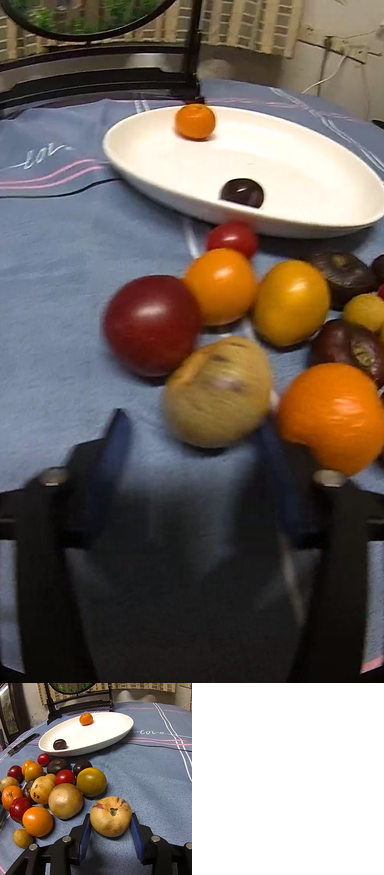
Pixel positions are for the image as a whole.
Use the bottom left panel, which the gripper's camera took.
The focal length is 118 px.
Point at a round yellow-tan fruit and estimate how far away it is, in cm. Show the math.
Pixel: (111, 816)
Endpoints: (90, 810), (130, 822)
Size in pixels = √((130 − 90)² + (822 − 810)²) = 42 px
True size ≈ 3.9 cm
Distance = focal length × true size ÷ size in pixels = 118 × 3.9 ÷ 42 = 11.0 cm
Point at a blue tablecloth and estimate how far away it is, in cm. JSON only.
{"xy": [161, 784], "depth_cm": 15.7}
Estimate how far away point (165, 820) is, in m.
0.121
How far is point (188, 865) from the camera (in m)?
0.045
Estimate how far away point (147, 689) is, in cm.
79.1
